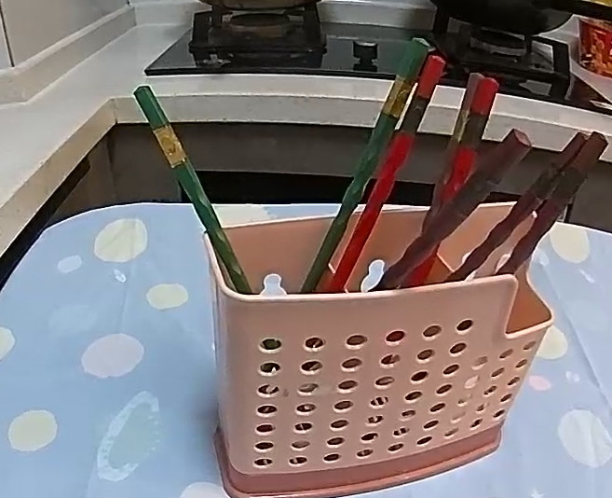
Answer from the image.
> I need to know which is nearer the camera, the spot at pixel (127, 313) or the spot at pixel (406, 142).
spot at pixel (406, 142)
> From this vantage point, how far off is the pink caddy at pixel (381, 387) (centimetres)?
27
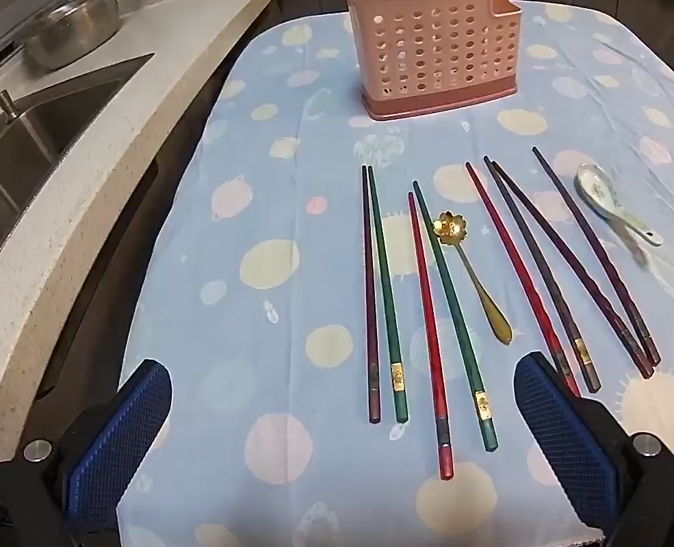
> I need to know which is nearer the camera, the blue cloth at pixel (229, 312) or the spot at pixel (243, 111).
blue cloth at pixel (229, 312)
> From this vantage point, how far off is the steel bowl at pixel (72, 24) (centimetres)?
62
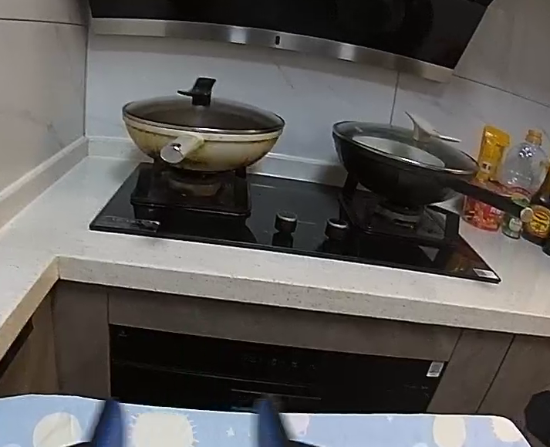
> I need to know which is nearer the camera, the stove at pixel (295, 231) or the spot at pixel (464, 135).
stove at pixel (295, 231)
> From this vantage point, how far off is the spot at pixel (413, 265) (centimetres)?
83
